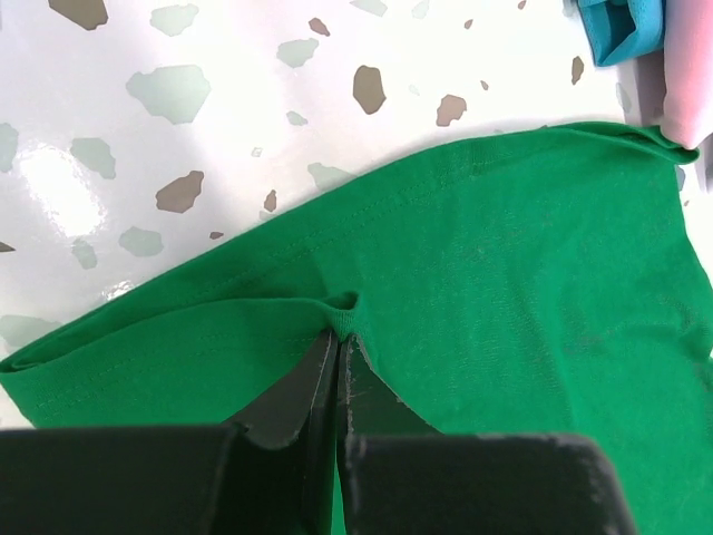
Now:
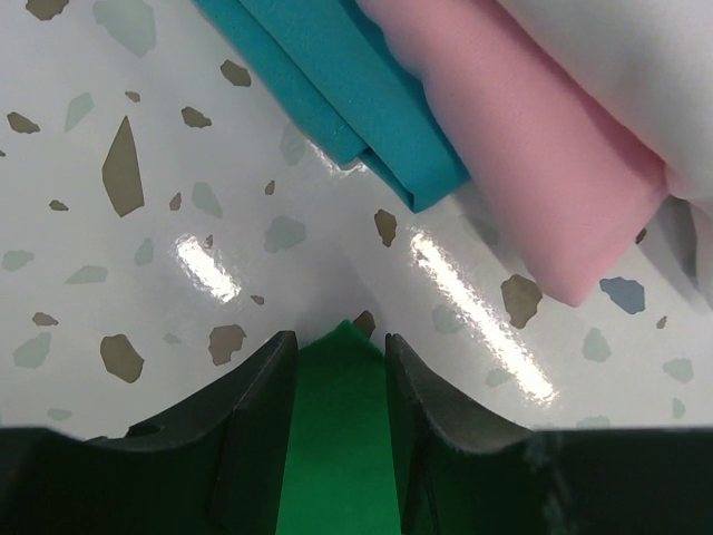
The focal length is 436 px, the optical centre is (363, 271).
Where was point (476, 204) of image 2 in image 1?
[627, 79]
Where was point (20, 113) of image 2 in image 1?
out of view
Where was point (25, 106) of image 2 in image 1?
out of view
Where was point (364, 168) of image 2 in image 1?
[579, 22]
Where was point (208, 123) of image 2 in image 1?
out of view
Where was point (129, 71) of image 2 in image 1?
out of view
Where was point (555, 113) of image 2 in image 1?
out of view
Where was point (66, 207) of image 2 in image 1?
out of view
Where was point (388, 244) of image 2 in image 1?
[574, 83]
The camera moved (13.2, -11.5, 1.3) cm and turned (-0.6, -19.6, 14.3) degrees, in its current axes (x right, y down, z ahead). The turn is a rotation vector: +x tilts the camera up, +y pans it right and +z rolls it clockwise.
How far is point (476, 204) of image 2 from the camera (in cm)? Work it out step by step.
Match in image 1: (627, 79)
Lens distortion: small
Corrected for the turn = (627, 79) rotated by (0.6, 19.6, -14.3) degrees = (811, -90)
Disparity in x = 811 − 476 = 335 px
Pixels from centre = 811 − 363 = 448 px
Depth = (focal length × move right − pixels from centre × move ahead) / disparity = (436 × 13.2 − 448 × 1.3) / 335 = (5755.2 − 582.4) / 335 = 5172.8 / 335 = 15.4 cm
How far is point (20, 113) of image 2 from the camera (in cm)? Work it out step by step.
Match in image 1: out of view, so can't triangulate
Estimated depth ≈ 14.4 cm
